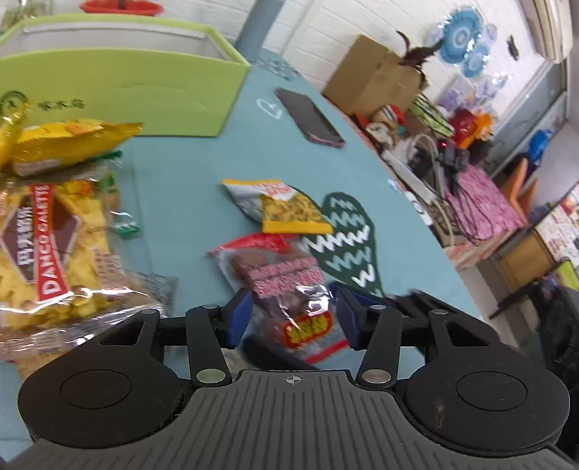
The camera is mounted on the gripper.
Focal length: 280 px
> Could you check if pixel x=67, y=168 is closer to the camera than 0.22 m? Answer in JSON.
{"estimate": true}
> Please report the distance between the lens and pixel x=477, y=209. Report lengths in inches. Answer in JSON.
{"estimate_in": 39.6}
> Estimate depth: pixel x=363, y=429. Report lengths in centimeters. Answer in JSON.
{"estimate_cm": 4.4}
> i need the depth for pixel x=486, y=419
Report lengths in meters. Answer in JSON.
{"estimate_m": 0.039}
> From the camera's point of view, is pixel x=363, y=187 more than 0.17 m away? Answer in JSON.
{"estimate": true}
